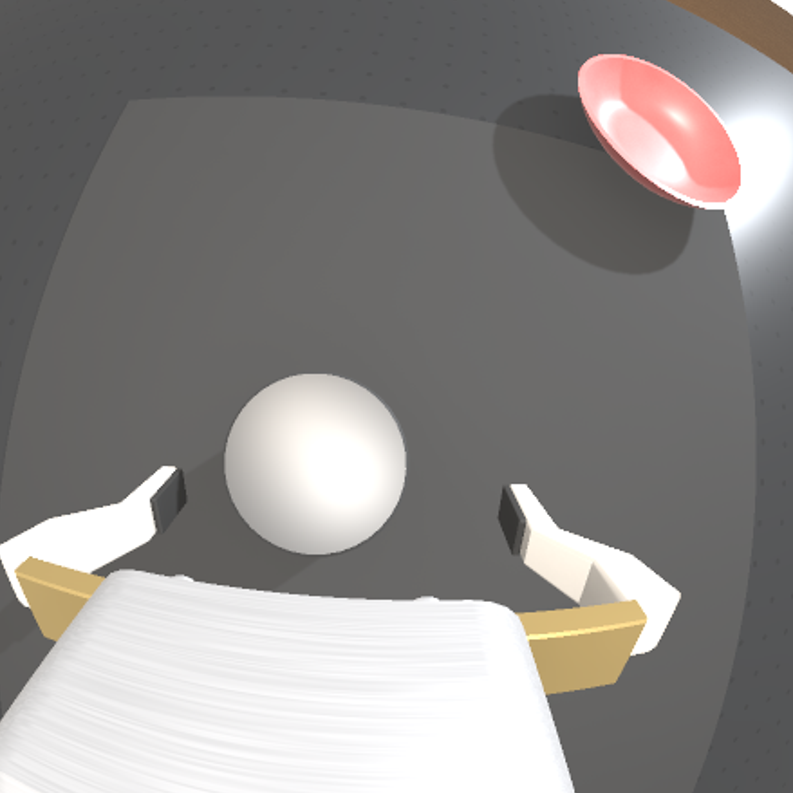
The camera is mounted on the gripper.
Prompt: Work out how far left or right the spot at pixel [154, 432] is from the claw. (Unit: mm) No need to be exact.
Response: Left by 66 mm

Prompt: Work out how far left or right the cylinder is from the claw. (Unit: mm) No need to be exact.
Response: Left by 4 mm

Prompt: Work out how far left or right the bowl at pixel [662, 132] is from the claw. (Unit: mm) No need to be exact.
Response: Right by 155 mm

Prompt: Work out how far left or right the spot at pixel [93, 22] is from the claw. (Unit: mm) No need to be exact.
Response: Left by 178 mm

